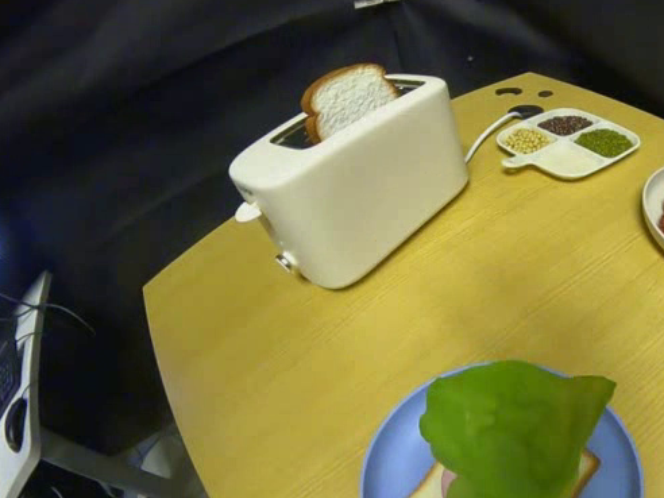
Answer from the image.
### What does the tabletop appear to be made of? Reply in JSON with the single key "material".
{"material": "wood"}

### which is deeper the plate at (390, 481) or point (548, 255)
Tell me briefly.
Point (548, 255) is more distant.

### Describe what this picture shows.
A white toaster holding bread stands on a yellowish wooden table, with a blue plate of bread and a green leaf in front, a divided dish of small grains or beans behind, and dark cloth in the background.

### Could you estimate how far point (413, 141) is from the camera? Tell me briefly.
I'd estimate 415 millimeters.

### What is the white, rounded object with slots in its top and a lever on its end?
It is a toaster.

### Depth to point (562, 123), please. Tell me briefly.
That's 551 millimeters.

